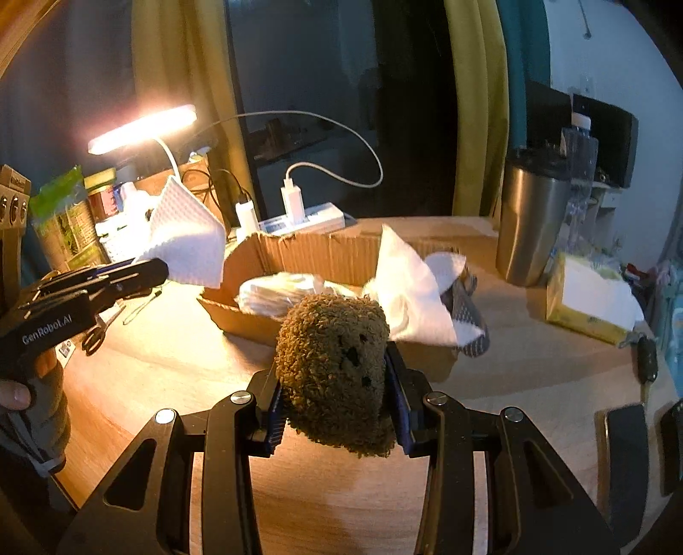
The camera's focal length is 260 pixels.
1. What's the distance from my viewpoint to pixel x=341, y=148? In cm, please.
70.1 centimeters
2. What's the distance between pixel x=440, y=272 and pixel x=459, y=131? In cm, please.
71.5 centimeters
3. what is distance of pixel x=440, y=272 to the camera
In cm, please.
21.1 centimeters
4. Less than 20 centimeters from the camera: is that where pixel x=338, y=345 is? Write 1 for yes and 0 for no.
1
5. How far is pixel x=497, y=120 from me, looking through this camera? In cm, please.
62.9 centimeters
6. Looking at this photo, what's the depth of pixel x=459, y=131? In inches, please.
26.4 inches
